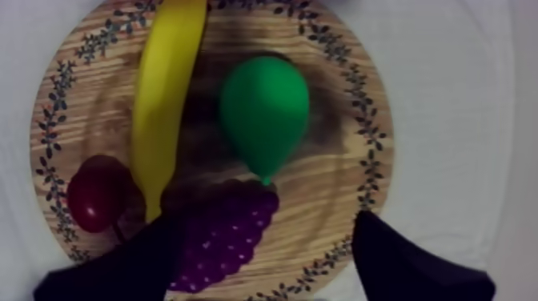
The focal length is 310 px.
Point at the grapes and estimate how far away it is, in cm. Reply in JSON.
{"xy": [219, 232], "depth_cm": 21.4}
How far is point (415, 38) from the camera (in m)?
0.255
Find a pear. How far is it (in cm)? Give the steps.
Pixel: (264, 108)
Edge pixels: (235, 146), (296, 68)
Apparent size = √((296 - 235)² + (146 - 68)²) = 99 px
Real size ≈ 6.6 cm
Distance from the camera = focal length · real size / apparent size = 310 · 6.6 / 99 = 20.7 cm
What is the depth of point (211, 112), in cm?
23.5
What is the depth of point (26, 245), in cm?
21.8
